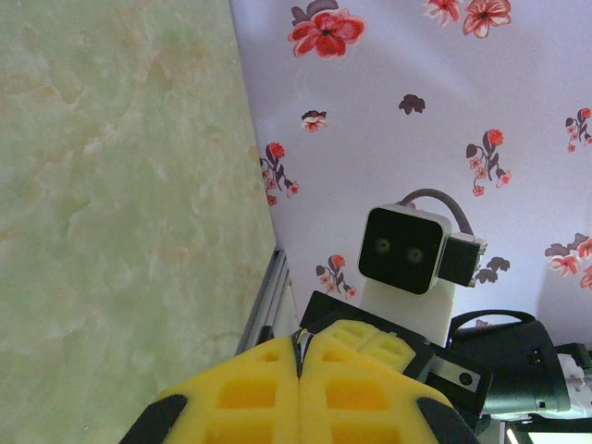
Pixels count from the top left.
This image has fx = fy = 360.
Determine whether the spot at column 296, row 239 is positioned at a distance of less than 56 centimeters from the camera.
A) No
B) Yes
A
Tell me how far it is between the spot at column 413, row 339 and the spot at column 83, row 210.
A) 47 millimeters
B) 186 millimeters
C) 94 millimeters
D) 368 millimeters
B
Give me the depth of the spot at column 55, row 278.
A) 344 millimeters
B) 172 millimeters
B
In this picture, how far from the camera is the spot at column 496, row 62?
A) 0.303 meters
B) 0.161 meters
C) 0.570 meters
C
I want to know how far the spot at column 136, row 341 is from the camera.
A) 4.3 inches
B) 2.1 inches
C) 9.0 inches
C
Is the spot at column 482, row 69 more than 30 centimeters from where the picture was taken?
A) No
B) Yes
B
